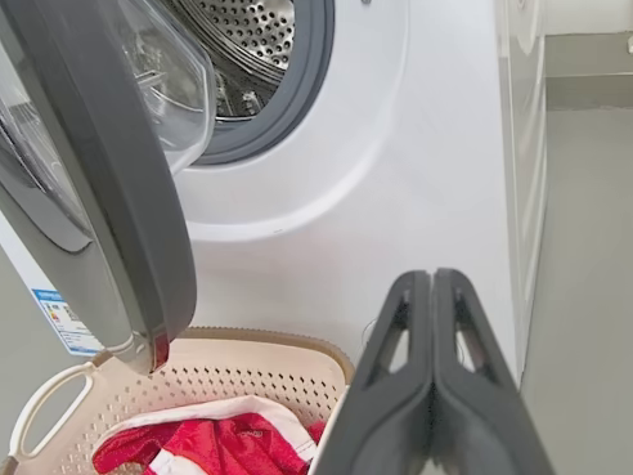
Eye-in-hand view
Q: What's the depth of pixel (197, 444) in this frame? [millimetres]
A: 629 millimetres
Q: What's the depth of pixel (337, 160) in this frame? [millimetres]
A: 581 millimetres
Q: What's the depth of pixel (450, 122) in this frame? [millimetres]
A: 502 millimetres
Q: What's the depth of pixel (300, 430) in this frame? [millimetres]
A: 628 millimetres
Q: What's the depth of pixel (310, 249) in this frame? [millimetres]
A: 638 millimetres
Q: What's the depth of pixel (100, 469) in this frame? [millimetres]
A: 674 millimetres
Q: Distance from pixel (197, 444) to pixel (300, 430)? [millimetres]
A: 98 millimetres
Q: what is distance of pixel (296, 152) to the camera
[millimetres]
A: 596 millimetres
